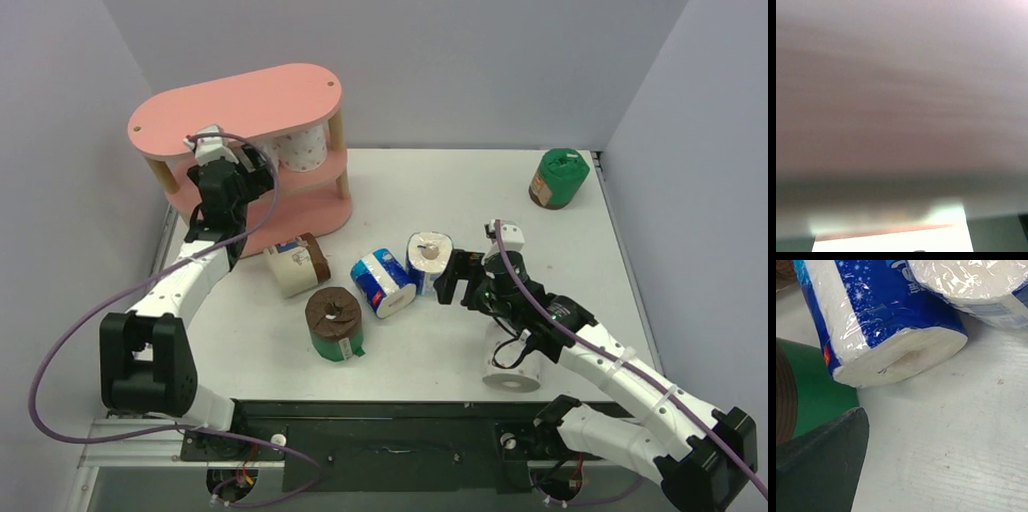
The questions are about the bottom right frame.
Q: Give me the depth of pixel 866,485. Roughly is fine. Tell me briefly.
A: Roughly 38cm from the viewpoint.
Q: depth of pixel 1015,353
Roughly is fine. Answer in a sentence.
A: The depth is 30cm.
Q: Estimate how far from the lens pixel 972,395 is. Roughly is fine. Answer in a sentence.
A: That's 32cm.
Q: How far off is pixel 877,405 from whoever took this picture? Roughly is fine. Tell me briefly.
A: Maybe 37cm.
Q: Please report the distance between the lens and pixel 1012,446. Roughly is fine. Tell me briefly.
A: About 30cm.
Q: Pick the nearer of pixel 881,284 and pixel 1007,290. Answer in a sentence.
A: Pixel 1007,290 is in front.
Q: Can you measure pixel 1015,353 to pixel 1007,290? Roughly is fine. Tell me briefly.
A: About 12cm, straight-line.
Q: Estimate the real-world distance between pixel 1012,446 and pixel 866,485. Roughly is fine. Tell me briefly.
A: About 15cm.
